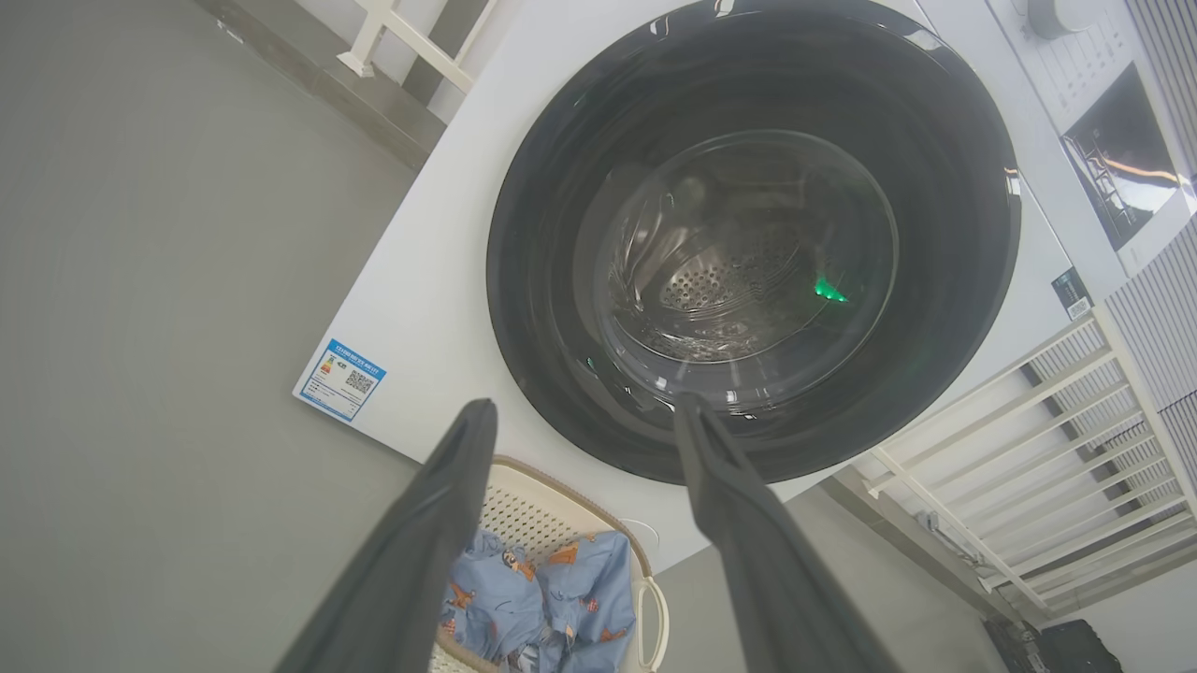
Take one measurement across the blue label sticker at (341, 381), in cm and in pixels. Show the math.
Real size ≈ 6.7 cm
Endpoints: (315, 366), (367, 397)
Size in pixels = √((367 − 315)² + (397 − 366)²) = 61 px
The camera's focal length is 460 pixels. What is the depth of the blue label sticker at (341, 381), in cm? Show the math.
Distance from the camera = focal length × real size / size in pixels = 460 × 6.7 / 61 = 50.5 cm
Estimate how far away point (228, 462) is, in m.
0.48
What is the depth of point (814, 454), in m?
0.53
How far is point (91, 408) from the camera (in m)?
0.42
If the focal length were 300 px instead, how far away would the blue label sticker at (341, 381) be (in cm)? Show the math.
Distance from the camera = focal length × real size / size in pixels = 300 × 6.7 / 61 = 33.0 cm
